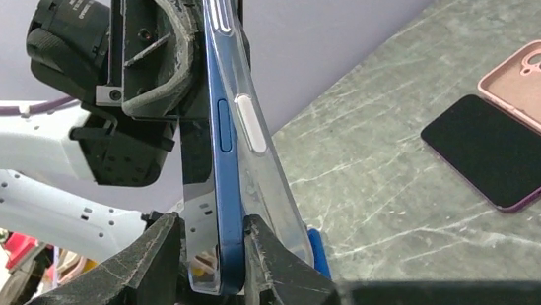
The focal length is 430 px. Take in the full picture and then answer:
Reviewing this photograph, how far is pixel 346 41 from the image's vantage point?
0.71m

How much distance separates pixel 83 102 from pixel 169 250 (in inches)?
8.98

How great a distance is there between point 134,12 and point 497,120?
0.37 metres

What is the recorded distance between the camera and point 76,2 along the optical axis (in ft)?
0.91

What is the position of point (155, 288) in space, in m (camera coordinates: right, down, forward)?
(-0.028, 0.032, 0.098)

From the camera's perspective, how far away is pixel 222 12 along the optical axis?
129 mm

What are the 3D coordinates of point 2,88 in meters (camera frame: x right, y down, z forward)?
(-0.442, -0.107, 0.665)

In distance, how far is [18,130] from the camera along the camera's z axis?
34.2cm

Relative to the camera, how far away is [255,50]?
68.8 cm

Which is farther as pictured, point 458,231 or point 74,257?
point 74,257

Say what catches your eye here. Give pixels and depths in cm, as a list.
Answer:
- blue phone (224, 121): 12.8 cm

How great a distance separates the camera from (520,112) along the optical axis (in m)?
0.42

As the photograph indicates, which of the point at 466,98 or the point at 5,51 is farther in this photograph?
the point at 5,51

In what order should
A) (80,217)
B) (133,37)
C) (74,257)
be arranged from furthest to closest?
(74,257), (80,217), (133,37)

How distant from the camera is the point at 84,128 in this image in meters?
0.33

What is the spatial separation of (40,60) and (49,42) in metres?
0.02

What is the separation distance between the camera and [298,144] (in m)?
0.67

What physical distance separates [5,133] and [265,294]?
350mm
